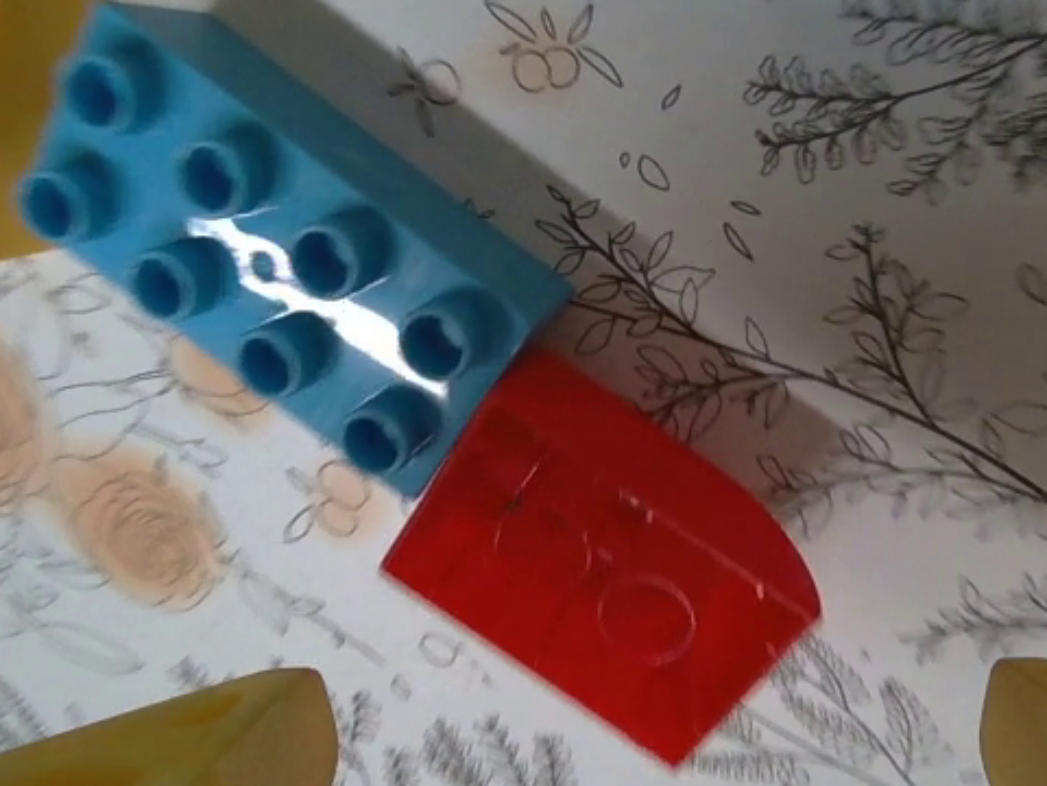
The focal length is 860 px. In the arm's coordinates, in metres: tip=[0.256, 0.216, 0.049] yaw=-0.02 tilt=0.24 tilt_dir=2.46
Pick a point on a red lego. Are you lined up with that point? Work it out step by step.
Red lego: pixel (585, 542)
Spot straight below the gripper: (677, 635)
Error right in the image ≈ -0.011 m
Error up in the image ≈ 0.012 m
Image right, in the arm's axes = (cos(yaw), sin(yaw)) = (cos(-0.02), sin(-0.02)) = (1.000, -0.020)
Image up, in the arm's axes = (-sin(yaw), cos(yaw)) = (0.020, 1.000)
Move = error right * image right + error up * image up = -0.011 * (1.000, -0.020) + 0.012 * (0.020, 1.000) = (-0.011, 0.012) m
Target = tip + move = (0.256, 0.216) + (-0.011, 0.012) = (0.245, 0.228) m
Length of the move = sqrt((-0.011)^2 + 0.012^2) = 0.016 m
Lined up (within 0.02 m)? 0.016 < 0.02, so yes
